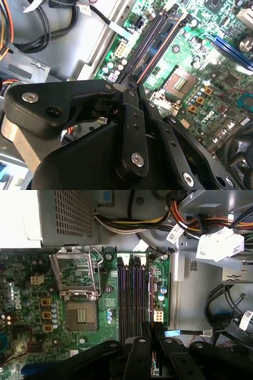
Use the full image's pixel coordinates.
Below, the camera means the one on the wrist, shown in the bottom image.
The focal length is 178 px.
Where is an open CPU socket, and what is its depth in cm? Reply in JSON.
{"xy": [81, 314], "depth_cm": 24.0}
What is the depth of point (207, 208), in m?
0.182
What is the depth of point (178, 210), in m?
0.185
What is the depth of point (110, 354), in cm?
10.0
